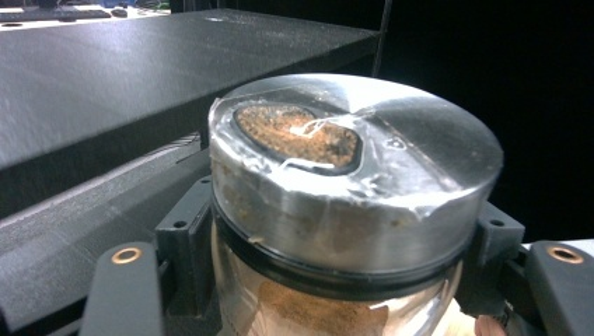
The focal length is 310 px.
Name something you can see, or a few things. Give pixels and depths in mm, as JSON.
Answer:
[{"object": "jar", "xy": [350, 182], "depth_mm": 57}]

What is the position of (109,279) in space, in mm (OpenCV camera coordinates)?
(-39, 23, 63)

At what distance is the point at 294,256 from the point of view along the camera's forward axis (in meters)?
0.062

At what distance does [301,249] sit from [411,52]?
971mm

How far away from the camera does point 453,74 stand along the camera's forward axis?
859 mm

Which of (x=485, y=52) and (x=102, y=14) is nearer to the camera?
(x=485, y=52)

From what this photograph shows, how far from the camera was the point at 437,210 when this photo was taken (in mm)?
56

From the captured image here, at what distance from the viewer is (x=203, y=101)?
18.6 centimetres

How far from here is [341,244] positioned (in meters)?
0.058

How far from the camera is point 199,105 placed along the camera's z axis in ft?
0.601

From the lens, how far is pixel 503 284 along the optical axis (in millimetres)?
79

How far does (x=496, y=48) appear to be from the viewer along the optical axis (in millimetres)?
778

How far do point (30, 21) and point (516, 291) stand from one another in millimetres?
1778

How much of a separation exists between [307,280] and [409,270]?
0.85 inches

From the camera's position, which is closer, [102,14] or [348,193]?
[348,193]

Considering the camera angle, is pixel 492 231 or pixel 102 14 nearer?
pixel 492 231

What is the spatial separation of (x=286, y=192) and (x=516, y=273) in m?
0.063

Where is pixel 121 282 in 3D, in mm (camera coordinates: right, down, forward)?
(-36, 24, 63)
